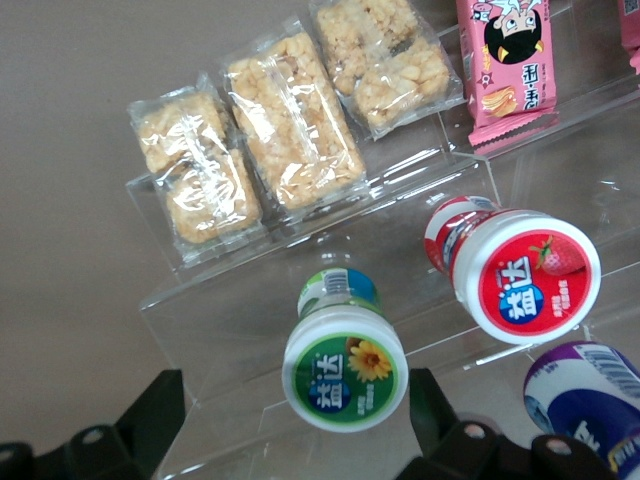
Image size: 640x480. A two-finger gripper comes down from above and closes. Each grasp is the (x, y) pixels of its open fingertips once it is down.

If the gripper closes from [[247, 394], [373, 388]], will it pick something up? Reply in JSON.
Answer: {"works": false, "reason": "finger_hits_object"}

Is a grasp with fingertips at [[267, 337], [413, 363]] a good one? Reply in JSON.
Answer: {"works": true}

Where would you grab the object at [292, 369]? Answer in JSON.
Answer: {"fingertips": [[266, 347], [418, 341]]}

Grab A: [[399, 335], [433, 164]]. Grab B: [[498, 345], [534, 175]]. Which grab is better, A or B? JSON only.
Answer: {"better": "B", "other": "slips"}

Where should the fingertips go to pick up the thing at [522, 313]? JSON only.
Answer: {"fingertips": [[453, 327], [551, 195]]}

